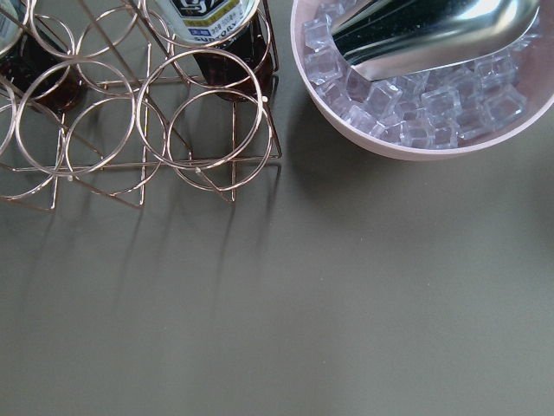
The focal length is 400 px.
Find the depth of the spot at [223, 335]. Answer in inches. No need to be exact.
14 inches

Find the depth of the spot at [416, 364]. Answer in inches. No need to be exact.
13 inches

Find the depth of the spot at [32, 135]. Answer in inches. No need to be exact.
16 inches

Find the depth of the spot at [40, 38]. Answer in inches. No need to be exact.
12 inches

Find the depth of the spot at [404, 133]. Answer in inches. No need to be exact.
12 inches

